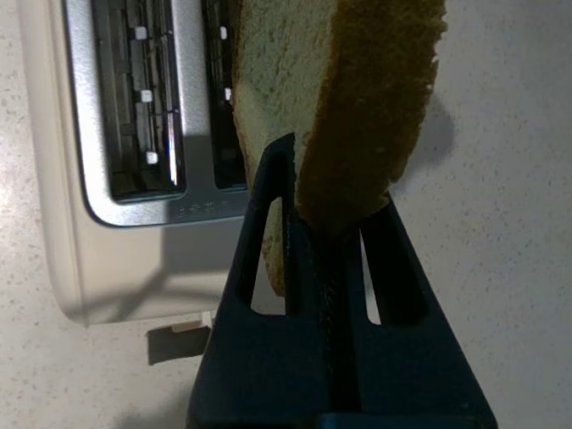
depth at point (102, 153):
20.8 cm
proximity winner point (99, 398) vs point (156, 268):
point (156, 268)
point (533, 325) observed depth:
50.9 cm
point (24, 172) z-depth:
34.7 cm
nearest pick (point (524, 165), point (73, 72)):
point (73, 72)
line length point (73, 72) to point (524, 165):
39.5 cm
